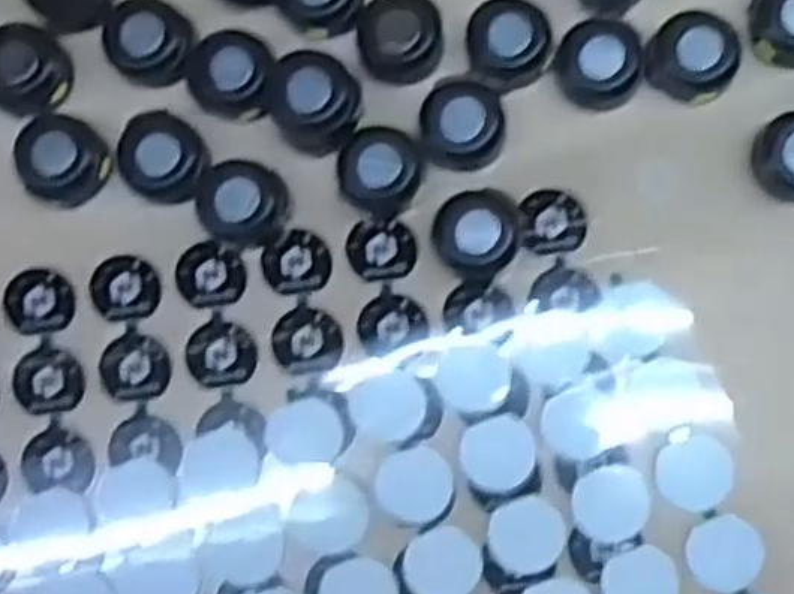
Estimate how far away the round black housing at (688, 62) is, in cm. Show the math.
Opposite edges: (646, 56), (741, 56)
Real span ~ 3.2 cm
Apparent span = 741 - 646 = 95 px
Focal length ~ 930 px
Depth = focal length * real span / apparent span = 930 * 3.2 / 95 = 31.3 cm
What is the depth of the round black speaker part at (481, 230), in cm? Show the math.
Opposite edges: (483, 189), (483, 283)
Real span ~ 3.1 cm
Apparent span = 283 - 189 = 94 px
Depth = focal length * real span / apparent span = 930 * 3.1 / 94 = 30.7 cm
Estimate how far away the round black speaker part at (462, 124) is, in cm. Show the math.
Opposite edges: (461, 78), (461, 171)
Real span ~ 3.1 cm
Apparent span = 171 - 78 = 93 px
Depth = focal length * real span / apparent span = 930 * 3.1 / 93 = 31.0 cm
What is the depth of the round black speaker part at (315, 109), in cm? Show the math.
Opposite edges: (314, 51), (314, 155)
Real span ~ 3.4 cm
Apparent span = 155 - 51 = 104 px
Depth = focal length * real span / apparent span = 930 * 3.4 / 104 = 30.4 cm
